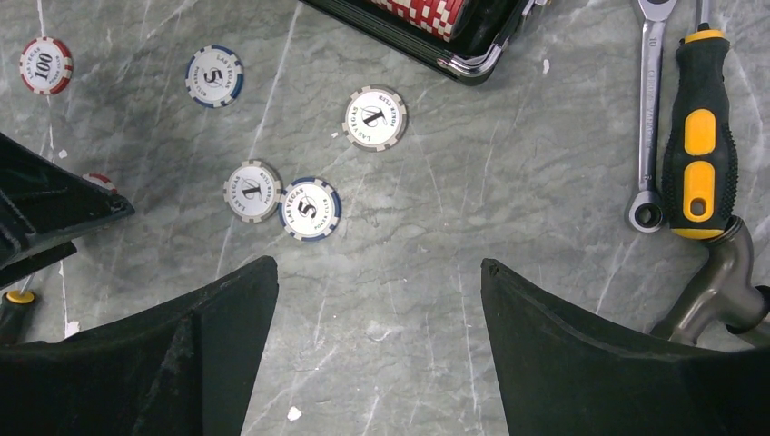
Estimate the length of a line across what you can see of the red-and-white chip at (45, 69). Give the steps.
Physical size ≈ 4.1 cm
Edge pixels: (45, 36), (45, 94)
Size in pixels = 94 - 36 = 58 px
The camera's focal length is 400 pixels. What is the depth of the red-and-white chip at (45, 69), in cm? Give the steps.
Depth = focal length × physical size / size in pixels = 400 × 4.1 / 58 = 28.3 cm
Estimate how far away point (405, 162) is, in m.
0.238
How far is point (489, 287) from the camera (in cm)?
13.3
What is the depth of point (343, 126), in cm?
24.1
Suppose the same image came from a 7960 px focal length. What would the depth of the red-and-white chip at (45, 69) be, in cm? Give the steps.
Depth = focal length × physical size / size in pixels = 7960 × 4.1 / 58 = 562.7 cm
